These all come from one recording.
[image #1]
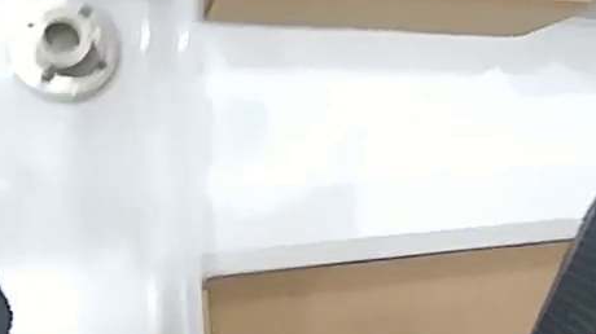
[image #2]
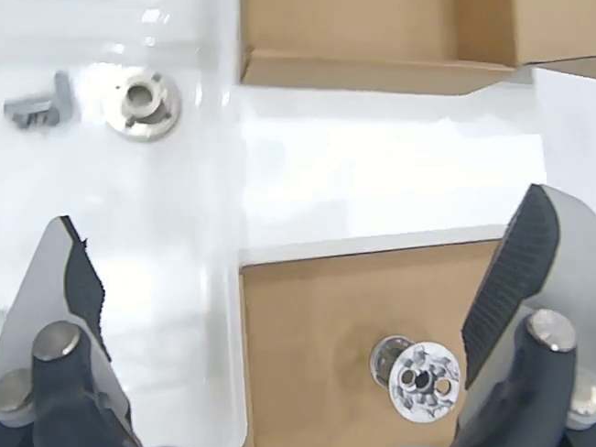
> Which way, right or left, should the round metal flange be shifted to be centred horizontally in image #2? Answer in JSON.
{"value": "right"}
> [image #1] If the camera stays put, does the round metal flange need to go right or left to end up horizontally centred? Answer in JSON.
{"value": "right"}
